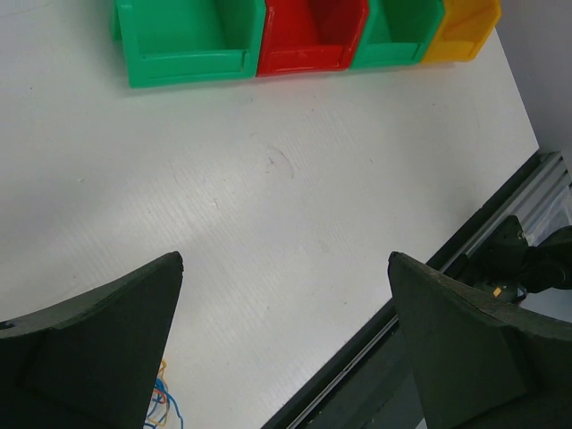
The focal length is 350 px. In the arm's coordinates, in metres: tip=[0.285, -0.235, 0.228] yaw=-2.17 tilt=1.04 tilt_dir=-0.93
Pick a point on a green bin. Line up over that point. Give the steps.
Green bin: pixel (177, 40)
Going straight down, the gripper lands at: (181, 252)
Gap right in the picture ≈ -0.009 m
Gap up in the picture ≈ 0.207 m
Picture right, in the arm's axes = (cos(yaw), sin(yaw)) = (cos(-2.17), sin(-2.17)) = (-0.564, -0.826)
Picture up, in the arm's axes = (-sin(yaw), cos(yaw)) = (0.826, -0.564)
Move = gap right × picture right + gap up × picture up = -0.009 × (-0.564, -0.826) + 0.207 × (0.826, -0.564) = (0.176, -0.109) m
Target = tip + move = (0.285, -0.235) + (0.176, -0.109) = (0.461, -0.344) m
Length of the move = √(0.176² + (-0.109)²) = 0.207 m
Lined up before moving (within 0.02 m)? 0.207 ≥ 0.02, so no
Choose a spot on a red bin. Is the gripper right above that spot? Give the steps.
Red bin: pixel (310, 35)
Going straight down, the gripper lands at: (181, 252)
Gap right in the picture ≈ 0.141 m
Gap up in the picture ≈ 0.254 m
Picture right, in the arm's axes = (cos(yaw), sin(yaw)) = (cos(-2.17), sin(-2.17)) = (-0.564, -0.826)
Picture up, in the arm's axes = (-sin(yaw), cos(yaw)) = (0.826, -0.564)
Move = gap right × picture right + gap up × picture up = 0.141 × (-0.564, -0.826) + 0.254 × (0.826, -0.564) = (0.130, -0.260) m
Target = tip + move = (0.285, -0.235) + (0.130, -0.260) = (0.415, -0.495) m
Length of the move = √(0.130² + (-0.260)²) = 0.291 m
Lined up (within 0.02 m)? 0.291 ≥ 0.02, so no
